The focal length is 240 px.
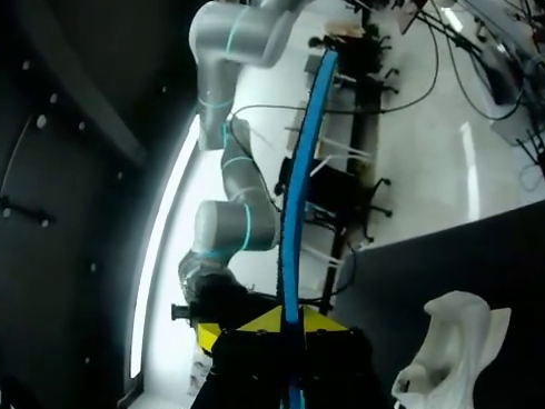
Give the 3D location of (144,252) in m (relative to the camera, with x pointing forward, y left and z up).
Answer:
(2.548, 1.597, -0.566)

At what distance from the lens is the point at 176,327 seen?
111.50 inches

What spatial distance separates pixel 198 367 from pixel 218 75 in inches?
140.31

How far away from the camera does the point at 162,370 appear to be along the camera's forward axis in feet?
8.650

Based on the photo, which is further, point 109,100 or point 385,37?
point 385,37

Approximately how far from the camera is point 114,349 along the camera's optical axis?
240.4 cm

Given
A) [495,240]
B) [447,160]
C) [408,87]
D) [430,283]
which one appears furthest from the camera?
[408,87]

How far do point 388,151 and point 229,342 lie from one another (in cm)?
270.8

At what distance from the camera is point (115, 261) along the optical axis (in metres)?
2.760

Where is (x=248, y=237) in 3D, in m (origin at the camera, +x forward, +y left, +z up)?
(0.446, 0.046, -0.062)

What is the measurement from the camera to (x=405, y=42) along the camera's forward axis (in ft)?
7.356

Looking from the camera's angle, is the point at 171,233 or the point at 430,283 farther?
the point at 171,233

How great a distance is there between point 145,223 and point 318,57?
167.33 inches

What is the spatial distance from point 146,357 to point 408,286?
3876 millimetres

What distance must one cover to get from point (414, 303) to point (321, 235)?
2830mm

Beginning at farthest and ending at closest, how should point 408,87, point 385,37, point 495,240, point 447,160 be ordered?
point 385,37 > point 408,87 > point 447,160 > point 495,240

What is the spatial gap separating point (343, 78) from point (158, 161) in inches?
120.56

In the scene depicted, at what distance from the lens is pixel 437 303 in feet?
0.663

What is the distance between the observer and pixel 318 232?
3170 mm

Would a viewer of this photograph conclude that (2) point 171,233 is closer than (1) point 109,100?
No

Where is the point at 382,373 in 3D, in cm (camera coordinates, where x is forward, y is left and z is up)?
(37.6, -23.4, -37.4)

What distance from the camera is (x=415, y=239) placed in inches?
17.50

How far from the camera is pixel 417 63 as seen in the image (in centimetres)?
190.0
